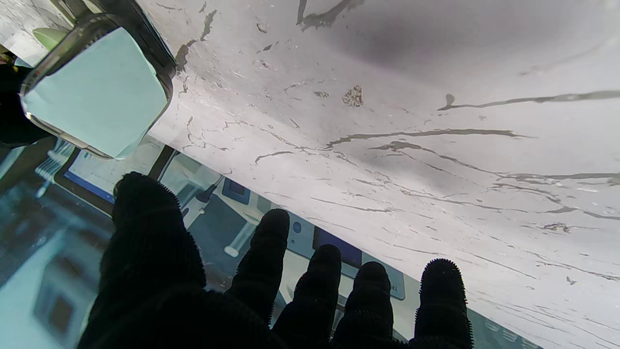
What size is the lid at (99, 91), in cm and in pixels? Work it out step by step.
Physical span ≈ 6.5 cm
Edges: (57, 136), (141, 49)
Apparent span = √((141 − 57)² + (136 − 49)²) = 121 px
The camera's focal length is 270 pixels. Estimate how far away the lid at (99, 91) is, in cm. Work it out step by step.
Depth = focal length × physical span / apparent span = 270 × 6.5 / 121 = 14.5 cm
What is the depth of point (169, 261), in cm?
6.5
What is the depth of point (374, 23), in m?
0.084
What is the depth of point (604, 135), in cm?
7.6
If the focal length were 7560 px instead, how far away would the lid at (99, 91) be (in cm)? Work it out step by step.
Depth = focal length × physical span / apparent span = 7560 × 6.5 / 121 = 406.1 cm
